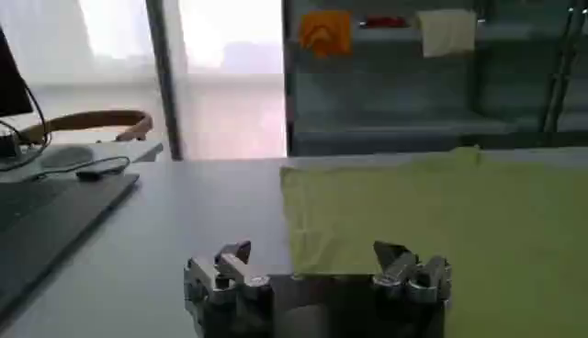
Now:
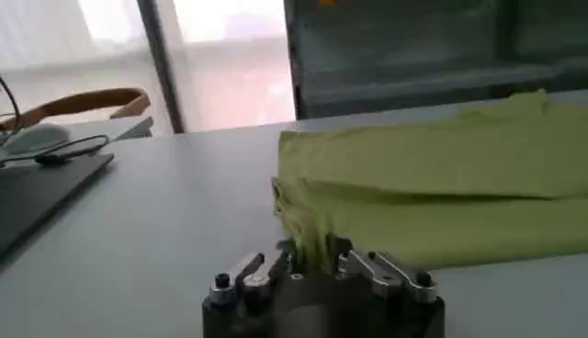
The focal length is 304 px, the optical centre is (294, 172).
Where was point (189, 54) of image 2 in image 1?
[194, 85]
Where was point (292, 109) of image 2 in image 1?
[284, 142]
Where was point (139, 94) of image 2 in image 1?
[143, 116]
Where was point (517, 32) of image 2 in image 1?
[484, 91]
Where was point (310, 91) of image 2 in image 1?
[301, 128]
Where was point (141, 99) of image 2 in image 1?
[146, 122]
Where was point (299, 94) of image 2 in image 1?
[292, 130]
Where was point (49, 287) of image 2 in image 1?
[111, 266]
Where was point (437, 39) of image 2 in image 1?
[416, 91]
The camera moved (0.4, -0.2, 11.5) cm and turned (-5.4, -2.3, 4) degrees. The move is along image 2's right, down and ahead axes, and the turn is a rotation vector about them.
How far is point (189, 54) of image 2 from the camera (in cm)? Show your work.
Same point in image 1: (194, 85)
Lens distortion: small
Without the rotation = (194, 85) rotated by (5.4, 2.3, -4) degrees = (198, 61)
Disparity in x = 198 − 189 = 9 px, too small to triangulate
Depth ≈ 156.8 cm
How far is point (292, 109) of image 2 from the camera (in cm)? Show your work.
Same point in image 1: (284, 142)
Lens distortion: small
Without the rotation = (284, 142) rotated by (5.4, 2.3, -4) degrees = (293, 113)
Disparity in y = 113 − 109 = 4 px, too small to triangulate
Depth ≈ 166.5 cm
